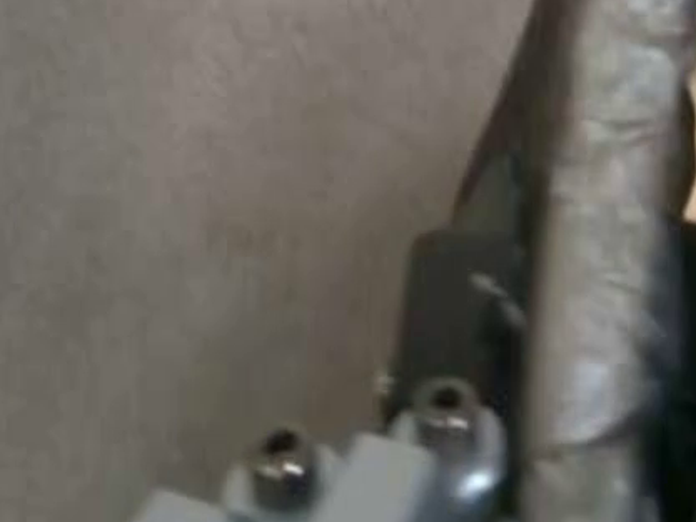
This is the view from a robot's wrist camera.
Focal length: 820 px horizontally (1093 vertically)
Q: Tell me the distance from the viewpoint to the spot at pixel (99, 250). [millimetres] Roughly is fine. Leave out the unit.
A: 431
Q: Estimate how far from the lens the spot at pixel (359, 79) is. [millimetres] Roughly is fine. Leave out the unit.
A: 442
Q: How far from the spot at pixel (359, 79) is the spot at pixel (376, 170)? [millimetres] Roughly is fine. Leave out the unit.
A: 41
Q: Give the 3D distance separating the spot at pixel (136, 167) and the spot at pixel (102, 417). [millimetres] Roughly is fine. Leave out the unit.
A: 97
